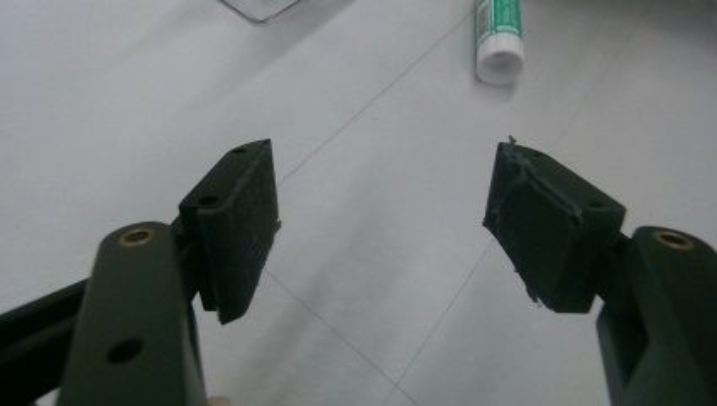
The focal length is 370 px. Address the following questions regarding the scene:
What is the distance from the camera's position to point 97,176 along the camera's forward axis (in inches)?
6.44

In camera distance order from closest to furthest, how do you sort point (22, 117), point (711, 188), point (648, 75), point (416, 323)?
1. point (416, 323)
2. point (22, 117)
3. point (711, 188)
4. point (648, 75)

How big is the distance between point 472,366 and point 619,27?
0.256 meters

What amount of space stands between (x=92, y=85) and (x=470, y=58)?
21.0 centimetres

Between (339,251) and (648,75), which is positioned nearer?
(339,251)

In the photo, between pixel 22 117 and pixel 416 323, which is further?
pixel 22 117

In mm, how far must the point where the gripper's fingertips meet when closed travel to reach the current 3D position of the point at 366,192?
65

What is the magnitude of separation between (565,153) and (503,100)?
0.045 m

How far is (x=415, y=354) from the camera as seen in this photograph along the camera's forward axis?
142mm

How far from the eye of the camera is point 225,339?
13.8 centimetres

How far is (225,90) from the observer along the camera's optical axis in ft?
0.635

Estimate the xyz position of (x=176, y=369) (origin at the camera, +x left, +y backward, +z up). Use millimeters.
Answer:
(25, -50, -23)

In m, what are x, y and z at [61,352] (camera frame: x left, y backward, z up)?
(0.052, -0.064, -0.026)

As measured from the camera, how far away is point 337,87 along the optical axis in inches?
7.95

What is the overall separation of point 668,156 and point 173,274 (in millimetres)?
249

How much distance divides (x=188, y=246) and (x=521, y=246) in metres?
0.080

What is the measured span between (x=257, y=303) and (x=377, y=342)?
0.050 metres

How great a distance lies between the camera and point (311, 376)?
0.135 m

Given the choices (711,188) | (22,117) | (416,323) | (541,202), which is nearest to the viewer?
(541,202)

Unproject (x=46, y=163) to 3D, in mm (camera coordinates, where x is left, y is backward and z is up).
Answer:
(141, -164, 18)

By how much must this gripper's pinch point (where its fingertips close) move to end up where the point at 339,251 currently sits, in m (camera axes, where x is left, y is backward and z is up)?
(0.013, -0.050, -0.025)

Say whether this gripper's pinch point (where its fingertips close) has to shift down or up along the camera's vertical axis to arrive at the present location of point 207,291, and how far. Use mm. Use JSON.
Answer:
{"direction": "down", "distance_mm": 25}

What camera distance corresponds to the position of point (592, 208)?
0.245ft

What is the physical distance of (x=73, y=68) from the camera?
191mm

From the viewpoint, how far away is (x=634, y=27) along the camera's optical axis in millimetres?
255

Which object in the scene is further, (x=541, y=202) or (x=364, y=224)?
(x=364, y=224)

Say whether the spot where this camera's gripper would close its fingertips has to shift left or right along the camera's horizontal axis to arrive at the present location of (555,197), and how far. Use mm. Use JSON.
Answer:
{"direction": "right", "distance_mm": 39}
